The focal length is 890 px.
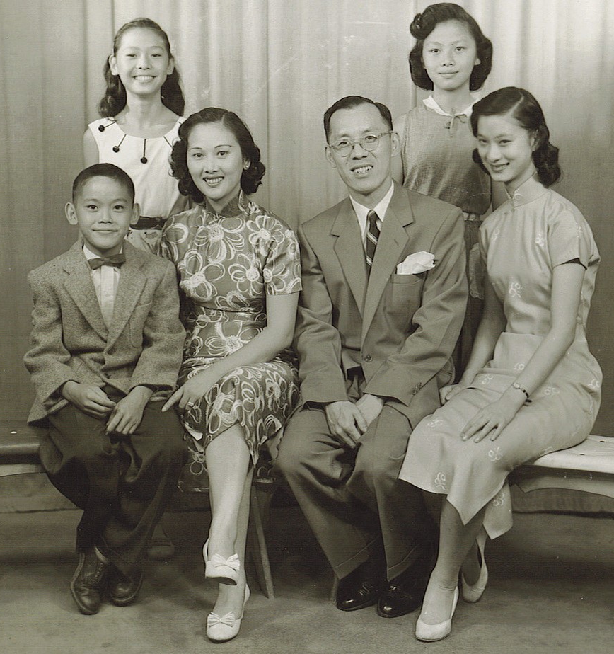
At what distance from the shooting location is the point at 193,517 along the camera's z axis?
10.9ft

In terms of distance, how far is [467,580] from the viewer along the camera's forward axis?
2.45 meters

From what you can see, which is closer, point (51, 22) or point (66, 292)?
point (66, 292)

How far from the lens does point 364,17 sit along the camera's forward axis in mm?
3300

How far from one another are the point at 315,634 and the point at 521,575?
736 mm

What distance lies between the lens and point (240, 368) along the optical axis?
8.07ft

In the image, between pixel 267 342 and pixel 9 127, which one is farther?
pixel 9 127

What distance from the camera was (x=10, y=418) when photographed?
3.45 metres

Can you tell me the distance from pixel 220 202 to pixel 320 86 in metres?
0.91

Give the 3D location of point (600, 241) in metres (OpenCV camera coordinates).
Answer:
(1.09, -0.32, 3.30)

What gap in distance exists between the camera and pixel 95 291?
2.51m

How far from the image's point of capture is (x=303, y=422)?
2.45 meters

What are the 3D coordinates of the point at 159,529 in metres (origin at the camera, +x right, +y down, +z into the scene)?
(-0.49, 0.67, 2.95)

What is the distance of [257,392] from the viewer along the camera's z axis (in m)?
2.41

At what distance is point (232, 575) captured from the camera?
2.18m

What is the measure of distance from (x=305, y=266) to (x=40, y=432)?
91 centimetres

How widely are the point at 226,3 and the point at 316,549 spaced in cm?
200

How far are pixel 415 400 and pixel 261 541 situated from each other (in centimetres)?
60

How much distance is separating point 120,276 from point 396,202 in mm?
837

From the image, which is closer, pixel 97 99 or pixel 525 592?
pixel 525 592

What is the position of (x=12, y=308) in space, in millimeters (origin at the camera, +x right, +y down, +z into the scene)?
(-1134, -72, 3421)
